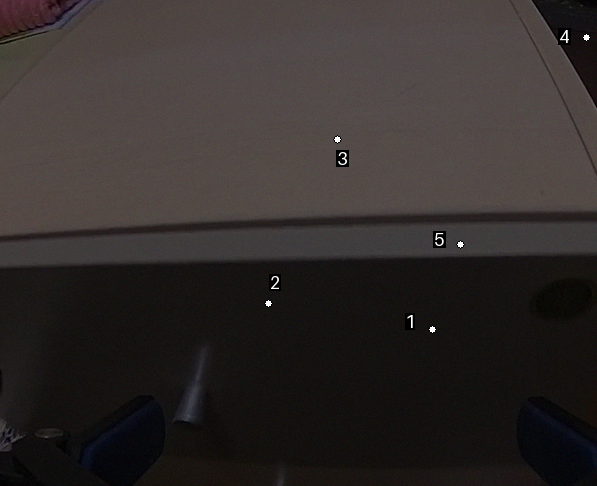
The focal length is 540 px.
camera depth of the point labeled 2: 237 millimetres.
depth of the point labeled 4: 1357 millimetres.
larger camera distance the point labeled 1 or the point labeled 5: The point labeled 1.
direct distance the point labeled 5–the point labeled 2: 86 millimetres.
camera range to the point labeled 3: 261 millimetres.
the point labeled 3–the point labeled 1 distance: 101 millimetres.
